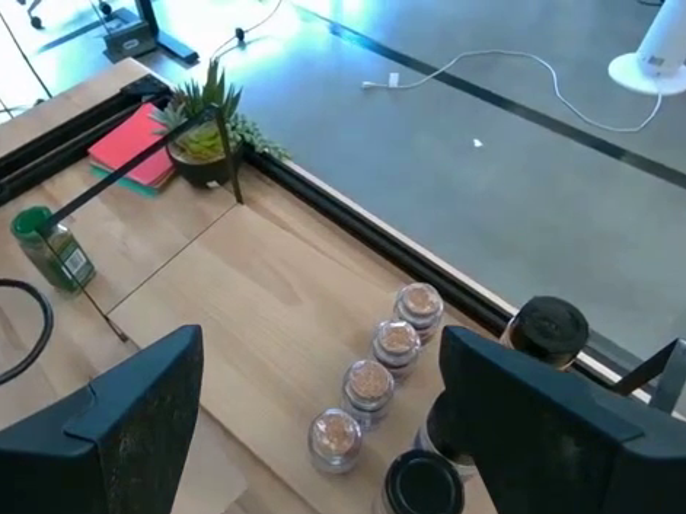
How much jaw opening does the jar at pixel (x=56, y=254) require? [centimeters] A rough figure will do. 5 centimeters
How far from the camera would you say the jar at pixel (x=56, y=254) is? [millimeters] 500 millimeters
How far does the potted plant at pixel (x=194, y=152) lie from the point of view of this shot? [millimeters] 586 millimeters
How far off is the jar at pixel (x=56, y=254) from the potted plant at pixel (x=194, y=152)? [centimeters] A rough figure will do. 20 centimeters
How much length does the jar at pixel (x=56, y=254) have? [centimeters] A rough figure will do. 11 centimeters
